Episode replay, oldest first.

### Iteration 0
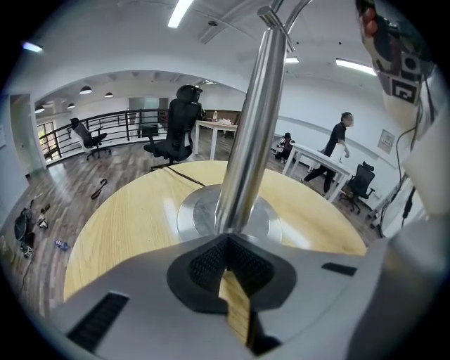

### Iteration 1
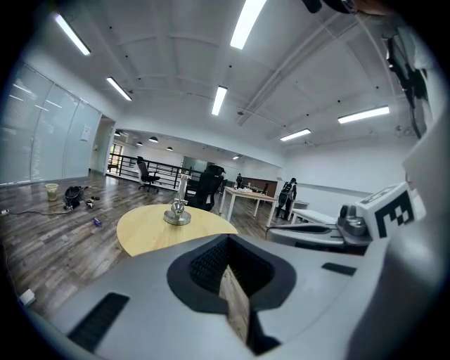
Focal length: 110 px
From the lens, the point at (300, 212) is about 129.1 centimeters away.
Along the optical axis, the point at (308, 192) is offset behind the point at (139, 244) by 334.0 centimeters.
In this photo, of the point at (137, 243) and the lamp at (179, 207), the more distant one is the lamp at (179, 207).
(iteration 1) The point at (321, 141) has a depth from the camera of 325.3 centimeters.
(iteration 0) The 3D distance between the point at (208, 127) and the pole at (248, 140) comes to 182.8 centimeters.
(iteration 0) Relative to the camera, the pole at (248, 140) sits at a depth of 8.6 centimeters.
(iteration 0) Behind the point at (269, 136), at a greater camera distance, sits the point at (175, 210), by 8.7 centimeters.
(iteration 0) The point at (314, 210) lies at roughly 22.7 centimeters from the camera.
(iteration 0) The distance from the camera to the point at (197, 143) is 227.1 centimeters.
